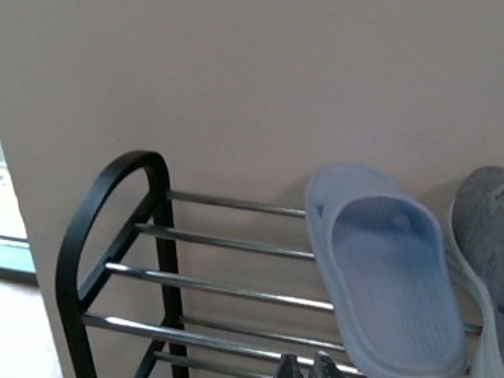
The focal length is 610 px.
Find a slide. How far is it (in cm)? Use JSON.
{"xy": [386, 266], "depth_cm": 44.0}
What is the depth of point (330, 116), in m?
0.512
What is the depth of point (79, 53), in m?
0.533
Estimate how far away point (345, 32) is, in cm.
47.2
